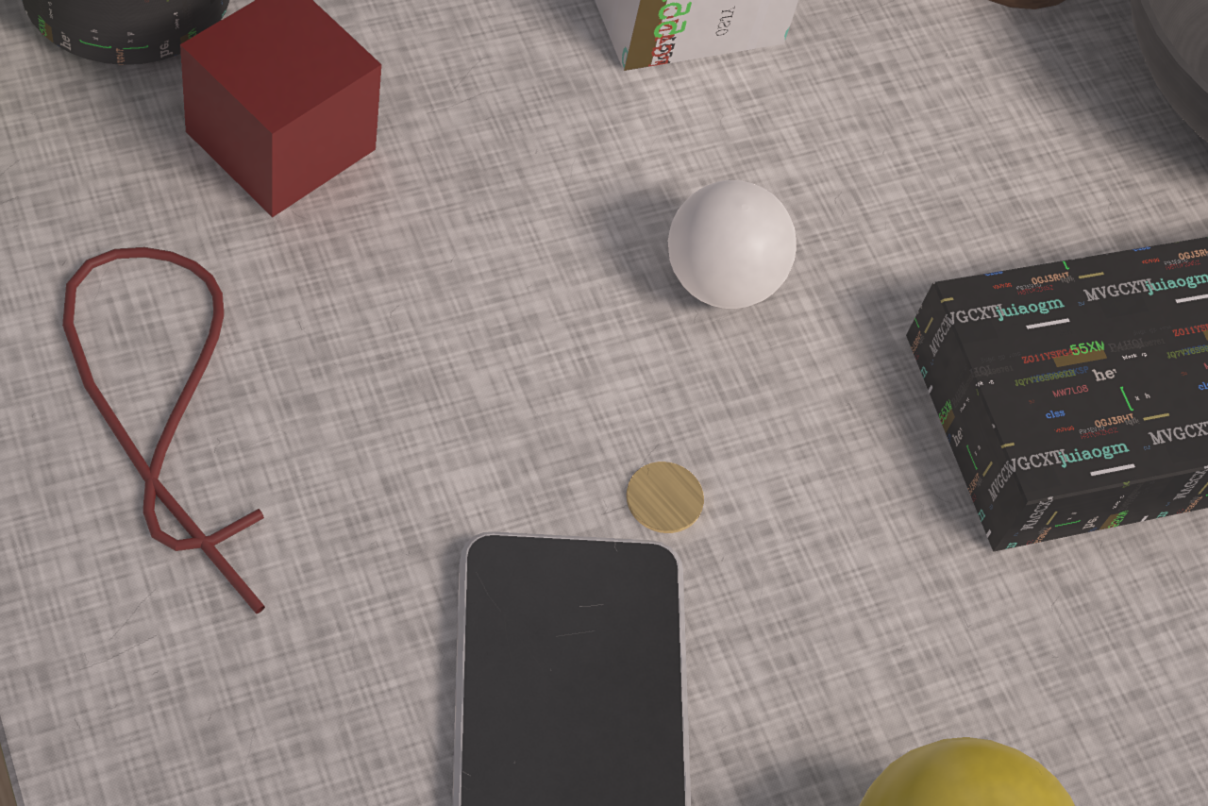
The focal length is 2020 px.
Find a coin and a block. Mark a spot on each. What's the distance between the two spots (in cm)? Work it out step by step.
Coin: at (664, 497), depth ≈ 64.5 cm
Block: at (280, 98), depth ≈ 64.8 cm
Gap in the image plane ≈ 17.8 cm
Depth gap = 64.8 - 64.5 = 0.3 cm
Total distance = √(gap in the image plane² + depth gap²) = √(17.8² + 0.3²) = 17.8 cm
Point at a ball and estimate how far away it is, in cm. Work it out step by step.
Location: (731, 243)
Edge pixels: (668, 244), (796, 244)
Size in the image = 796 - 668 = 128 px
True size ≈ 4.2 cm
Depth = focal length · true size / size in the image = 2020 · 4.2 / 128 = 66.3 cm
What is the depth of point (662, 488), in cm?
64.6
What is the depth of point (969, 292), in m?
0.662
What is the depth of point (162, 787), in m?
0.577
